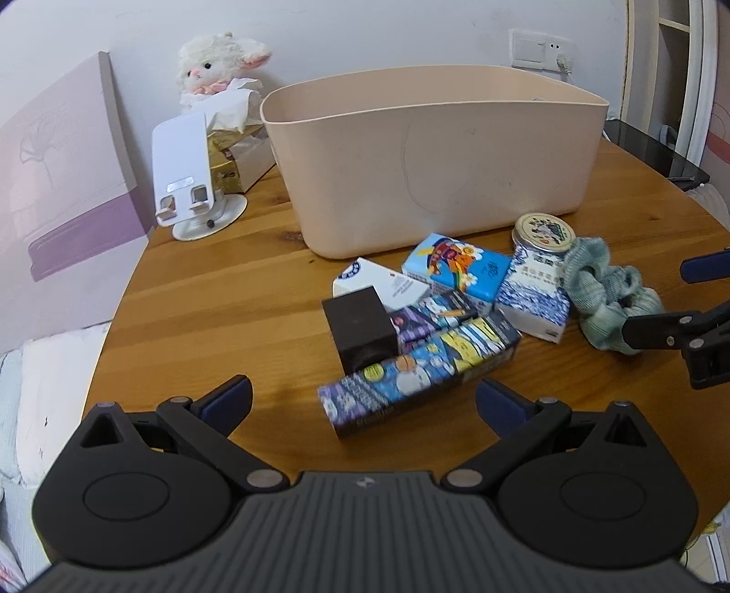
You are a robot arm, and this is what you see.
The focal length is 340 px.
**Checking: how far is the tissue box at [241, 151] from my camera right now, in centimeters? Reply in plain English.**
Roughly 37.1cm.

**What's the spatial distance between the round tin at [542, 232] and the long blue patterned box at [410, 373], in centimeters? Reply in plain English.**
That's roughly 16.2cm.

**Does the white phone stand at [187, 178] appear deeper in the image than the beige plastic bin at [434, 159]? (Y/N)**
Y

**Tell me how far into the scene the round wooden table at [205, 310] sits, measured from the camera. Answer in centimeters. Reply in plain English.**
Looks like 24.9cm.

**How far into the scene is the long blue patterned box at [410, 373], counting from the camera, in centimeters? Reply in plain English.**
It's about 16.5cm away.

